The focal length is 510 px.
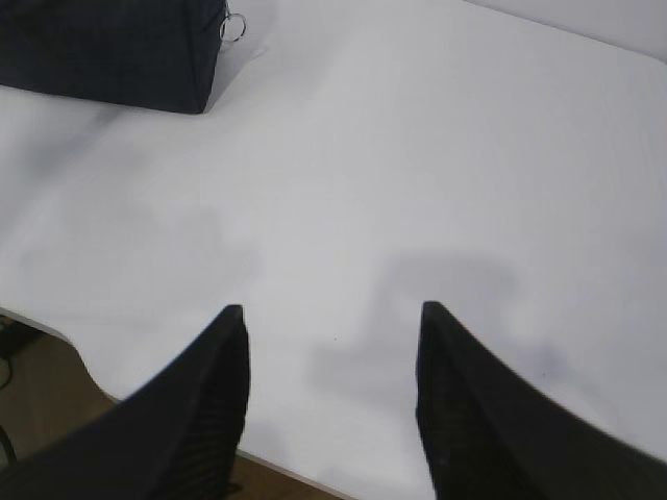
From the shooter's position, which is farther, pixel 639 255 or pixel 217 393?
pixel 639 255

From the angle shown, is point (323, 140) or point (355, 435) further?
point (323, 140)

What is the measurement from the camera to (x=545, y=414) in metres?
0.075

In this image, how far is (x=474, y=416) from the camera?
3.00 inches

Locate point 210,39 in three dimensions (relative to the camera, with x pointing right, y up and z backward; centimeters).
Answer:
(-10.9, 16.6, -44.4)

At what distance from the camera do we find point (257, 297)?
373 millimetres

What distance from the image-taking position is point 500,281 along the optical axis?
0.405 metres

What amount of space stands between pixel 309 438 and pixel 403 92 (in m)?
0.349

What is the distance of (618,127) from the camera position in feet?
1.739

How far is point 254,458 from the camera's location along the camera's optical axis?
0.315 metres

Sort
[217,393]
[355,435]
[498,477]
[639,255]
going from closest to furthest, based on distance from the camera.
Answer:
[498,477], [217,393], [355,435], [639,255]

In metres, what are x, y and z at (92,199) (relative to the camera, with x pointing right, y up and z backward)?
(-0.191, 0.025, -0.405)

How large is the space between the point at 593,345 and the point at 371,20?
0.414 metres

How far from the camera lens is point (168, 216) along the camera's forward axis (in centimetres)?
40.4

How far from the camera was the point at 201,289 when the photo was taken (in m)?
0.371

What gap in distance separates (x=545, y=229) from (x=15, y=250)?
0.417 metres

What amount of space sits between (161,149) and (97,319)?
0.525ft

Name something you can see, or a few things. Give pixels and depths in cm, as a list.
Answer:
- lunch bag (105,47): 41.5 cm
- brownish floor (42,396): 97.5 cm
